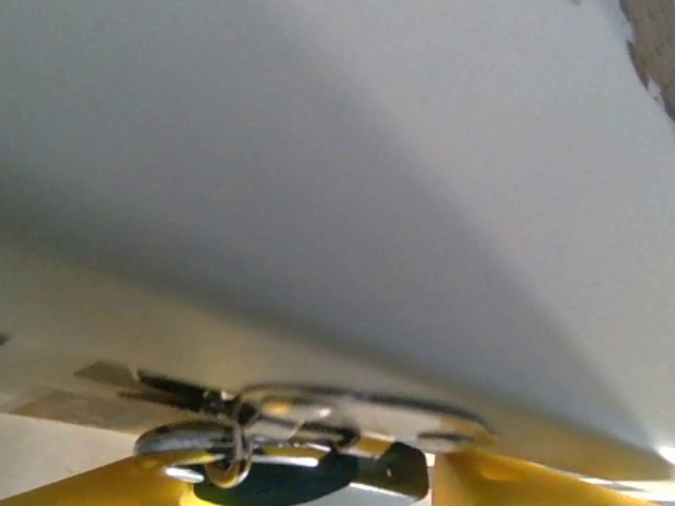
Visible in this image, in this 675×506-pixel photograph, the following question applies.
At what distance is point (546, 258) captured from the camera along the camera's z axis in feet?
0.17

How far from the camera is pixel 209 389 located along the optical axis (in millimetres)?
50

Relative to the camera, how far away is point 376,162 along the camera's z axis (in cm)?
4.1

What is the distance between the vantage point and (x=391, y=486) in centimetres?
8.1

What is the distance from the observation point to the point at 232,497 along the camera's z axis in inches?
2.96

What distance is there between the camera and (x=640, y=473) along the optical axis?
0.07 metres

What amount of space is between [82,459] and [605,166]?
0.09 m

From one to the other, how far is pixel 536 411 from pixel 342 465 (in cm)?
3.5

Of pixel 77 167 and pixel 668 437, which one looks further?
pixel 668 437

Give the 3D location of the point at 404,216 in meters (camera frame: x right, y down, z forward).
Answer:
(0.005, -0.003, 0.042)

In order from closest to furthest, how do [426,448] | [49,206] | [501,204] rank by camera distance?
[49,206], [501,204], [426,448]

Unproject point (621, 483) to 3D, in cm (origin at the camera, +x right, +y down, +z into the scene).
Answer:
(4.1, 3.3, 8.3)

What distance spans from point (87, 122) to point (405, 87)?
24 millimetres

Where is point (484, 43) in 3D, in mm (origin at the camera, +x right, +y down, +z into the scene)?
(13, -19, 52)

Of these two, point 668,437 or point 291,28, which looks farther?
point 668,437

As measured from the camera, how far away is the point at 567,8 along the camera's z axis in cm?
6.6

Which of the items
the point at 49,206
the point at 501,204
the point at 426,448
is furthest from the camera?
the point at 426,448

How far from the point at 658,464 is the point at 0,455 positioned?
92 millimetres

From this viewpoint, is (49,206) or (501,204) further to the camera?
(501,204)

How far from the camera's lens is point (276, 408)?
0.179ft

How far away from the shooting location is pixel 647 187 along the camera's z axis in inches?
2.85

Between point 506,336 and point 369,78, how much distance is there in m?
0.02

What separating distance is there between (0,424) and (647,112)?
106 millimetres
